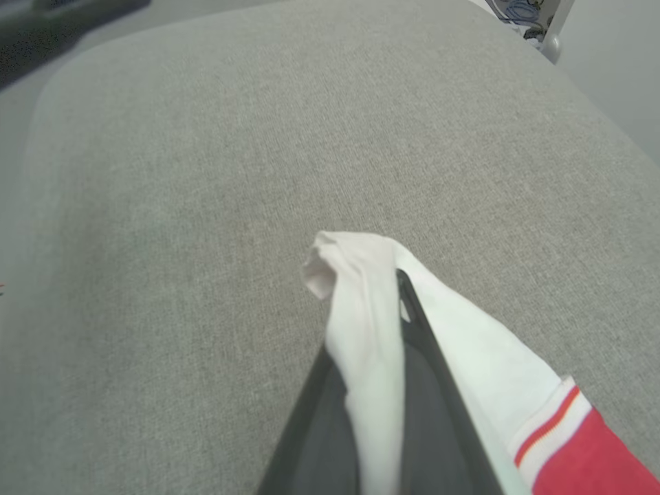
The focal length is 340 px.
Estimate depth: the surface at 147,414.
(A) 32.4 cm
(B) 9.7 cm
(C) 17.7 cm
-> (C)
How much deeper does the surface at 189,234 sit in the image than the surface at 547,404?
(A) 12.6 cm
(B) 8.9 cm
-> (B)
what depth is the surface at 23,384 at
(A) 12.7 cm
(B) 8.0 cm
(C) 31.9 cm
(D) 20.1 cm
-> (D)
How far back from the lens is the surface at 390,45?
(A) 99.7 cm
(B) 31.5 cm
(C) 46.2 cm
(D) 67.9 cm
-> (B)
what depth is the surface at 25,237 at
(A) 12.2 cm
(B) 25.4 cm
-> (B)
